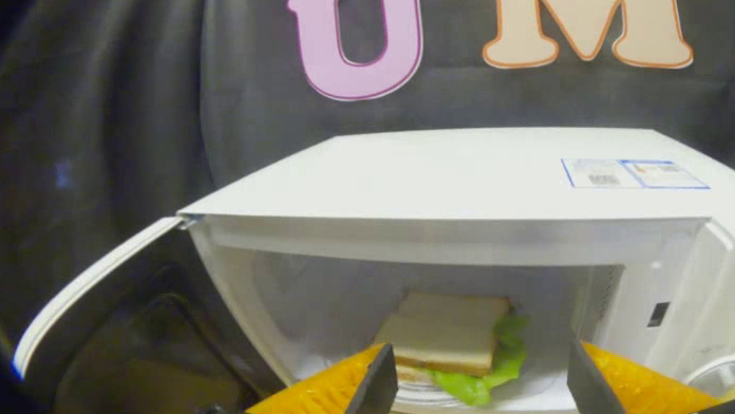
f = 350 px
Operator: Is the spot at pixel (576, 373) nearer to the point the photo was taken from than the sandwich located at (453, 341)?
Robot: Yes
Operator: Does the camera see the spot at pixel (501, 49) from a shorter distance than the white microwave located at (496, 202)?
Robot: No
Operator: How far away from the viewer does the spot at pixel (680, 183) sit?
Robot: 136 mm
